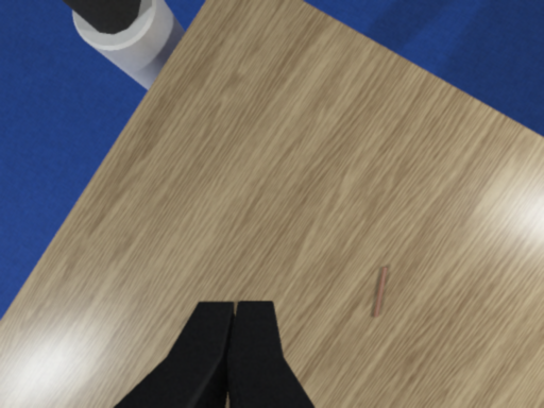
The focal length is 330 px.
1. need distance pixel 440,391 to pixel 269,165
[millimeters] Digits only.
258
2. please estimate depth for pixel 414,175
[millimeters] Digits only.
308
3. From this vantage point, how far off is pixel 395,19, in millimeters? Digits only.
1197
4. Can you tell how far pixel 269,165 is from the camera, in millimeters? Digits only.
325
